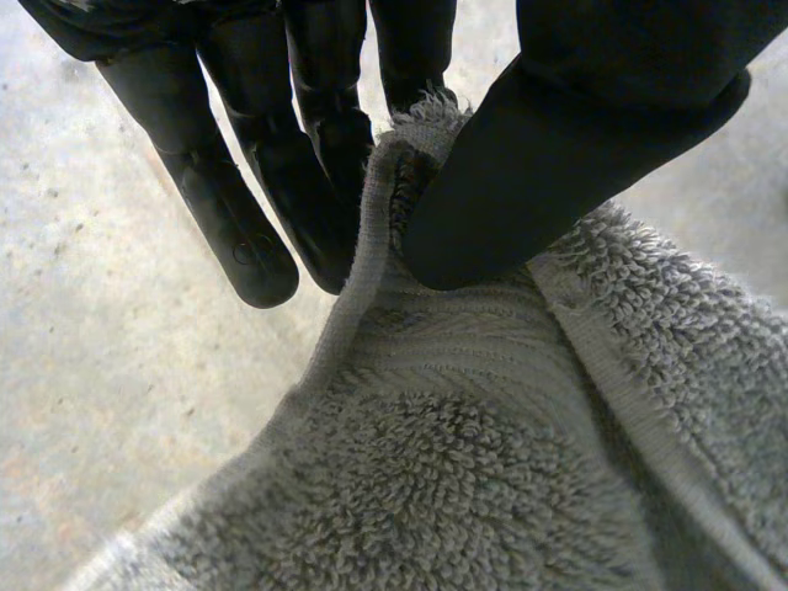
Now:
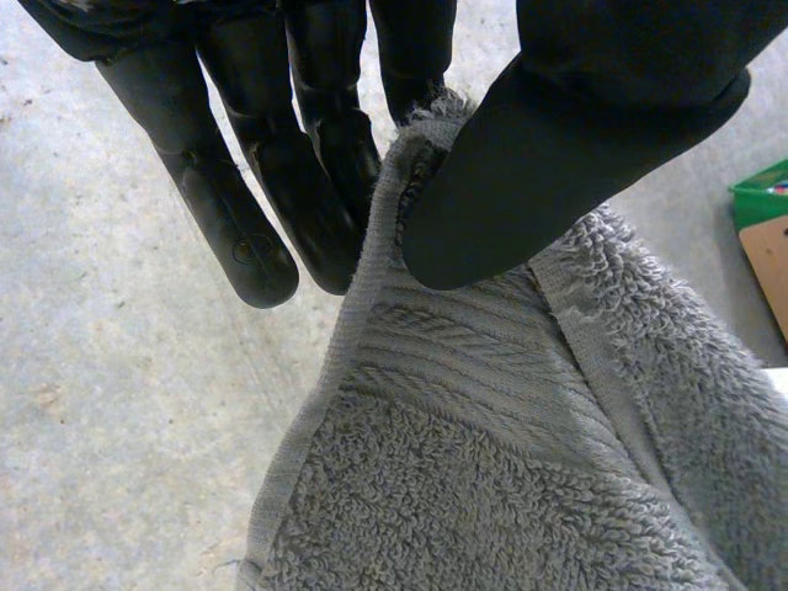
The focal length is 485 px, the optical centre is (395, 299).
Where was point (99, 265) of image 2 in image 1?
[162, 371]
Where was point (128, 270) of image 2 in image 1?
[192, 371]
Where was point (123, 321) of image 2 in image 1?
[194, 426]
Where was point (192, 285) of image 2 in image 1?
[257, 375]
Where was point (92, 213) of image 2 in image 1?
[150, 319]
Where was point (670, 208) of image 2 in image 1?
[734, 204]
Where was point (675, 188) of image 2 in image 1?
[733, 182]
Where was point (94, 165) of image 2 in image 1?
[146, 271]
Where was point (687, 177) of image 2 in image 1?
[744, 168]
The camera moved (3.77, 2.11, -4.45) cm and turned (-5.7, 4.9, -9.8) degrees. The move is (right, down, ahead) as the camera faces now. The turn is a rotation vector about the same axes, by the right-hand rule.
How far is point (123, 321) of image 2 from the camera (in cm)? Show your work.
Match in image 1: (194, 426)
Lens distortion: small
With the camera's turn undone = (194, 426) rotated by (5.7, -4.9, 9.8) degrees = (132, 340)
Disparity in y = 340 - 321 = 19 px
Pixels from centre = 340 - 299 = 41 px
Depth = (focal length · move down - pixels from centre · move ahead) / disparity = (485 · 2.11 - 41 · (-4.45)) / 19 = (1023.35 - (-182.45)) / 19 = 1205.8 / 19 = 63.5 cm
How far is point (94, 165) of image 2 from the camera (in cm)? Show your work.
Match in image 1: (146, 271)
Lens distortion: small
With the camera's turn undone = (146, 271) rotated by (5.7, -4.9, 9.8) degrees = (100, 171)
Disparity in x = 100 - 94 = 6 px, too small to triangulate
Depth ≈ 66.6 cm
